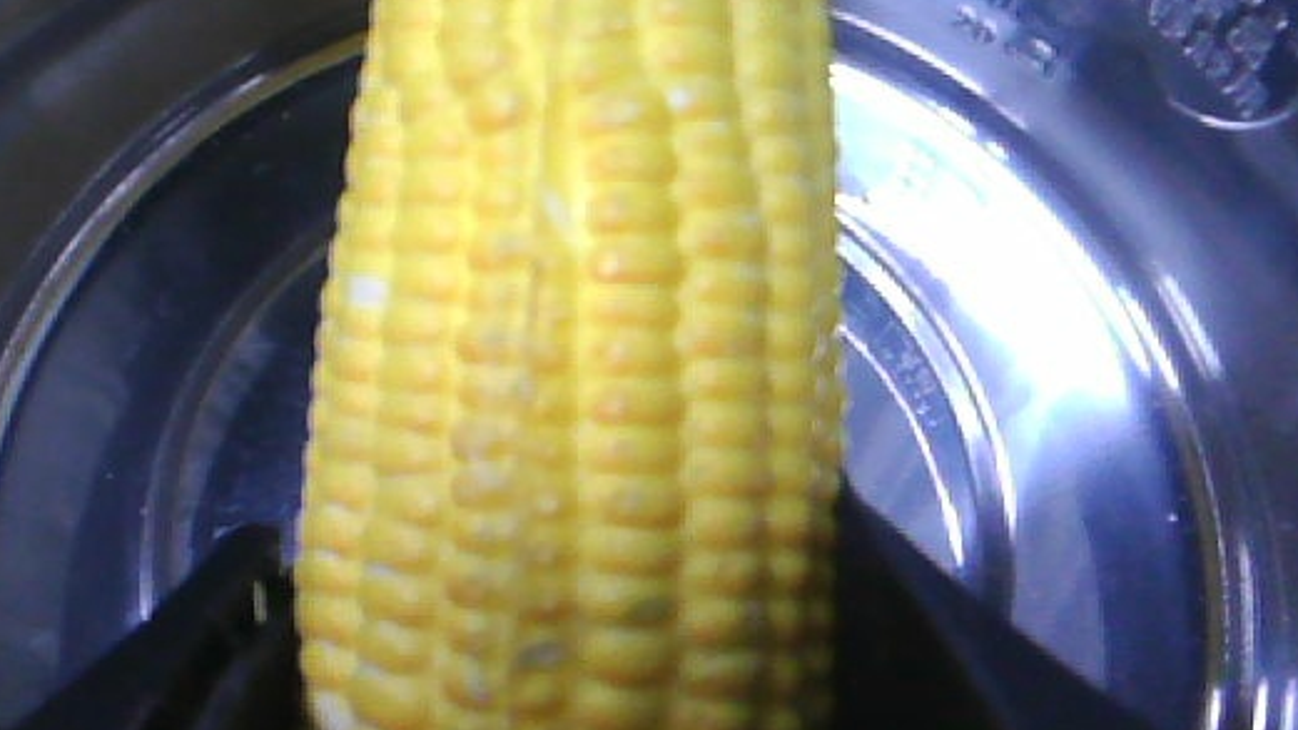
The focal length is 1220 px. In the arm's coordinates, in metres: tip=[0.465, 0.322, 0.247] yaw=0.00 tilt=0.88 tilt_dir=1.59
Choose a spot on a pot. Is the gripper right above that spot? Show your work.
Pot: pixel (43, 203)
Where the gripper would land: (561, 609)
Error right in the picture: about -0.078 m
Error up in the picture: about 0.072 m
Picture right, in the arm's axes = (cos(yaw), sin(yaw)) = (cos(0.00), sin(0.00)) = (1.000, 0.000)
Picture up, in the arm's axes = (-sin(yaw), cos(yaw)) = (0.000, 1.000)
Move = error right * picture right + error up * picture up = -0.078 * (1.000, 0.000) + 0.072 * (0.000, 1.000) = (-0.078, 0.072) m
New position = tip + move = (0.465, 0.322) + (-0.078, 0.072) = (0.387, 0.394) m
Distance to move = sqrt((-0.078)^2 + 0.072^2) = 0.106 m
Lined up (within 0.02 m)? 0.106 >= 0.02, so no
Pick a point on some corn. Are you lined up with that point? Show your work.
Corn: pixel (576, 277)
Where the gripper would land: (561, 609)
Error right in the picture: about 0.002 m
Error up in the picture: about 0.015 m
Picture right, in the arm's axes = (cos(yaw), sin(yaw)) = (cos(0.00), sin(0.00)) = (1.000, 0.000)
Picture up, in the arm's axes = (-sin(yaw), cos(yaw)) = (0.000, 1.000)
Move = error right * picture right + error up * picture up = 0.002 * (1.000, 0.000) + 0.015 * (0.000, 1.000) = (0.002, 0.015) m
New position = tip + move = (0.465, 0.322) + (0.002, 0.015) = (0.467, 0.337) m
Distance to move = sqrt(0.002^2 + 0.015^2) = 0.015 m
Lined up (within 0.02 m)? 0.015 < 0.02, so yes
